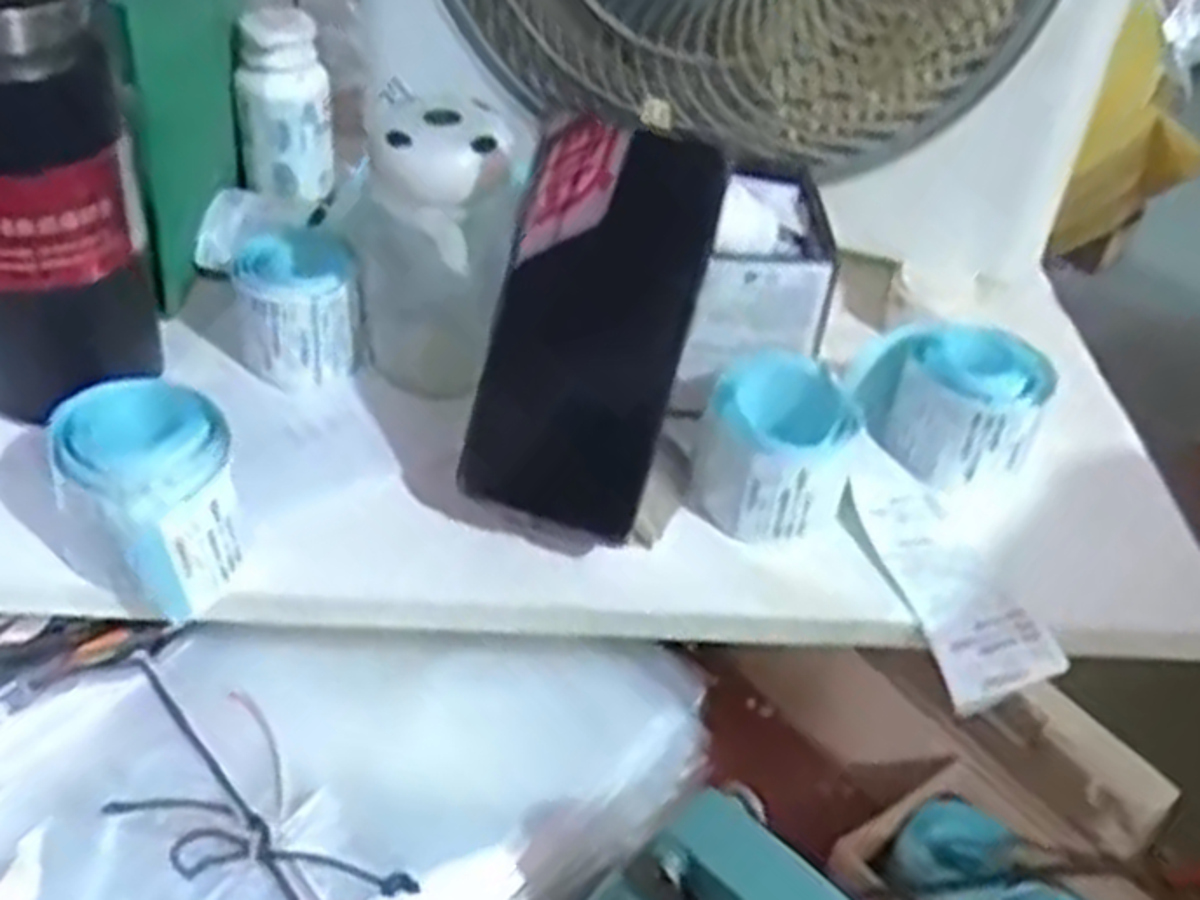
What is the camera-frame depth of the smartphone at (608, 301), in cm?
49.8
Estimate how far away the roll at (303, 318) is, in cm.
59.9
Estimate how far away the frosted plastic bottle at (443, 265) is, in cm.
57.7
